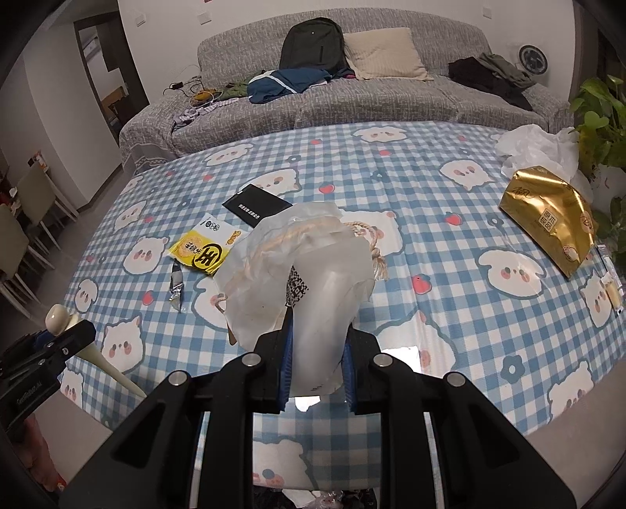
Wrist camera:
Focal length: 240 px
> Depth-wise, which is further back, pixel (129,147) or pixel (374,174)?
Pixel (129,147).
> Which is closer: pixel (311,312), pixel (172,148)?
Pixel (311,312).
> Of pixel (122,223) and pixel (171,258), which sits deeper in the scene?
Pixel (122,223).
